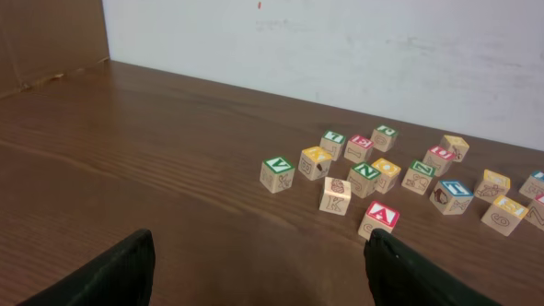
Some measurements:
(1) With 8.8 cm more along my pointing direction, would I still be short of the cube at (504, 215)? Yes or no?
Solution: yes
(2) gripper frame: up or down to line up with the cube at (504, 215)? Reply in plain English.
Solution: Shift down.
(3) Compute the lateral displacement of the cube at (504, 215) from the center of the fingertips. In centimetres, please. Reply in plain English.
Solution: Approximately 28.4 cm to the right.
